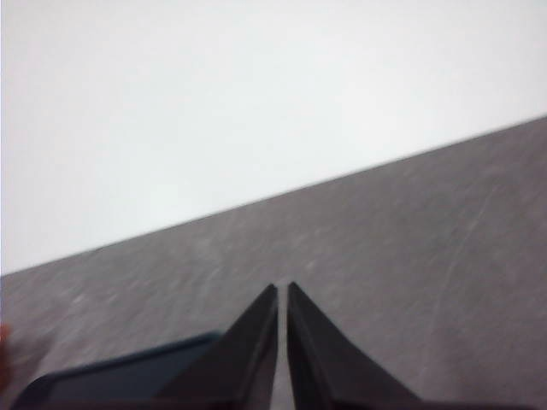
Q: Estimate the camera's range to point (408, 266).
A: 18.0 in
Q: Depth reading at point (177, 29)?
A: 26.5 in
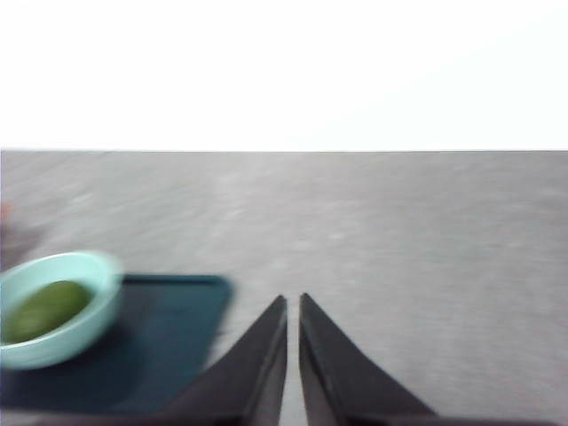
Q: Estimate the camera's range to point (500, 376).
A: 12.9 in
Q: Depth reading at point (346, 126)?
A: 28.7 in
